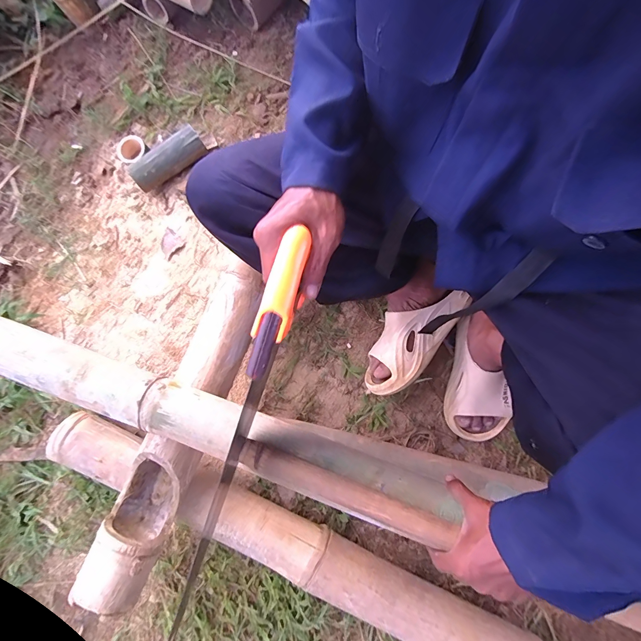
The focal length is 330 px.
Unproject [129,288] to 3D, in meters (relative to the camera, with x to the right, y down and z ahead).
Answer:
(-0.407, -0.068, 0.708)

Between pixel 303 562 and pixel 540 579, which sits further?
pixel 303 562

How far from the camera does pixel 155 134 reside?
756 millimetres

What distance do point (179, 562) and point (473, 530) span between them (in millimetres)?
509

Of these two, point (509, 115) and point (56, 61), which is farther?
point (56, 61)

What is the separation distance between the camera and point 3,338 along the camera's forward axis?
45.7 cm

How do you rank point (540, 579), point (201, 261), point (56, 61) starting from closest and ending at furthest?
point (540, 579)
point (201, 261)
point (56, 61)

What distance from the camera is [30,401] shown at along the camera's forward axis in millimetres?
668

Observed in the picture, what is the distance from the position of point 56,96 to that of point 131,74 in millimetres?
190

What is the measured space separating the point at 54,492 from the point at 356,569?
584 millimetres

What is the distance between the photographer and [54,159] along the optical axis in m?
0.77

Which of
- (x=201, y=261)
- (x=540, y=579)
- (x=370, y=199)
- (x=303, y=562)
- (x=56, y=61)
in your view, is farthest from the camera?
(x=56, y=61)

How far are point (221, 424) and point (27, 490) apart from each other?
53.2 centimetres

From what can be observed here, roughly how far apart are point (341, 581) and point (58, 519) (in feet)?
1.75

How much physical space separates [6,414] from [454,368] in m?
0.91

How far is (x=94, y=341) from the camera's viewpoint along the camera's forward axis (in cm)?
69.9

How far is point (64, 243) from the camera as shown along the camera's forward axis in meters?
0.74

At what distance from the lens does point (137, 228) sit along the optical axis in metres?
0.73

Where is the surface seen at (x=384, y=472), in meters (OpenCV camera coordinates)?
(0.081, 0.193, 0.420)

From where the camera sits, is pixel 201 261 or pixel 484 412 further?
pixel 201 261

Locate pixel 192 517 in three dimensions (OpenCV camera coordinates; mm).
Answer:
(-203, 312, 526)

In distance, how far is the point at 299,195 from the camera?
1.005 ft

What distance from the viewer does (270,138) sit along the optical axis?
1.443ft
